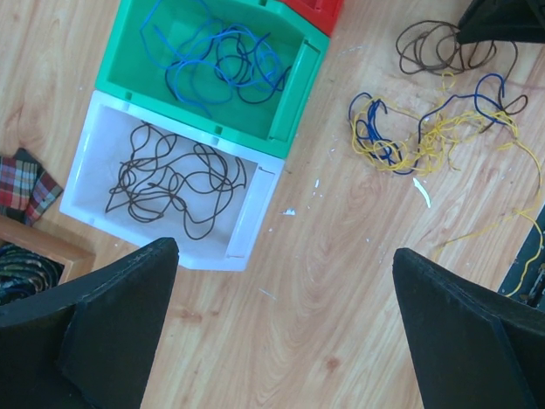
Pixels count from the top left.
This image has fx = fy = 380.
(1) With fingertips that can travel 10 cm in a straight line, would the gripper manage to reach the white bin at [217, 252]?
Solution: No
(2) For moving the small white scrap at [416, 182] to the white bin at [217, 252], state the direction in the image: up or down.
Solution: down
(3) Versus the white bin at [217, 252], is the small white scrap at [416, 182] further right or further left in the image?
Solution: right
